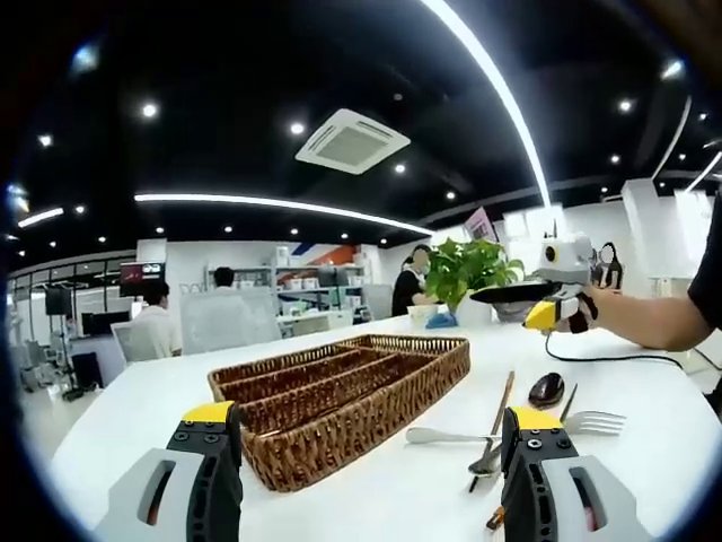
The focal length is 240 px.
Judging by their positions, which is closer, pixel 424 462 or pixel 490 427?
pixel 424 462

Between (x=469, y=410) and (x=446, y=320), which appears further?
(x=446, y=320)

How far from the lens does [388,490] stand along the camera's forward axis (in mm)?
113

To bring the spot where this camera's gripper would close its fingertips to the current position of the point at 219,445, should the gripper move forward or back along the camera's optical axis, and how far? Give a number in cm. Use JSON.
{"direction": "back", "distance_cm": 6.6}

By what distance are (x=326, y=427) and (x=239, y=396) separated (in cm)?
17.4

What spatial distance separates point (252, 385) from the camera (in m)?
0.259

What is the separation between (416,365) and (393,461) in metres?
0.203

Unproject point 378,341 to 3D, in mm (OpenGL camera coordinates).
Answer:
(11, -109, -502)

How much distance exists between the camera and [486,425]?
18.0cm

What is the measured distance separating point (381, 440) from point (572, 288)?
0.929 ft

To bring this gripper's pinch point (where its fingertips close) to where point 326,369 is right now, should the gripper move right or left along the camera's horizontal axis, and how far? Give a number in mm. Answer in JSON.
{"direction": "left", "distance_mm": 69}

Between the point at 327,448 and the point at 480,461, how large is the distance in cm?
11.3

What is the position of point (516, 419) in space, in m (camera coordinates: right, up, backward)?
(0.061, -0.055, -0.078)

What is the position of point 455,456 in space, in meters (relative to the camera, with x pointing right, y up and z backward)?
(0.063, -0.128, -0.143)

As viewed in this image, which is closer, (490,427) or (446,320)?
(490,427)

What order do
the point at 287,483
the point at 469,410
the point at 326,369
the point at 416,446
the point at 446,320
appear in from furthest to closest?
the point at 446,320, the point at 326,369, the point at 469,410, the point at 416,446, the point at 287,483

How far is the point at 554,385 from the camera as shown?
197mm

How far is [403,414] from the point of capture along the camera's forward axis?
0.667 feet

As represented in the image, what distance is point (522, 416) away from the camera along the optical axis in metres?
0.079

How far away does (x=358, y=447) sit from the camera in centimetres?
16.1

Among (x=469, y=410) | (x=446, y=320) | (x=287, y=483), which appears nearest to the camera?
(x=287, y=483)

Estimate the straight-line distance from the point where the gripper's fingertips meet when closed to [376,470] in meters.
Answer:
0.080

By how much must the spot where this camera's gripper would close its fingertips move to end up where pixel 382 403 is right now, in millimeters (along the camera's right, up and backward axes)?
(11, -45, -60)

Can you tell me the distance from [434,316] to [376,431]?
758mm

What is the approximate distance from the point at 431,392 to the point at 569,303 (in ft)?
0.657

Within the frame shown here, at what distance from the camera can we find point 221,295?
86.7 centimetres

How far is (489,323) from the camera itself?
75.7 centimetres
